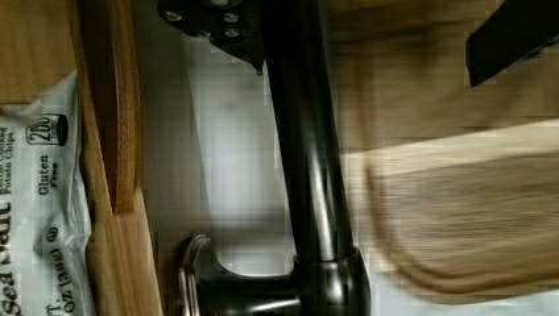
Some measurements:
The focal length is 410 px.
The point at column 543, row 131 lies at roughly 0.212 m from the camera.
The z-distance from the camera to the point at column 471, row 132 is 0.211 m.
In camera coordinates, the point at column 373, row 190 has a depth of 0.211 m.
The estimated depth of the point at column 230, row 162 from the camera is 0.223 m.
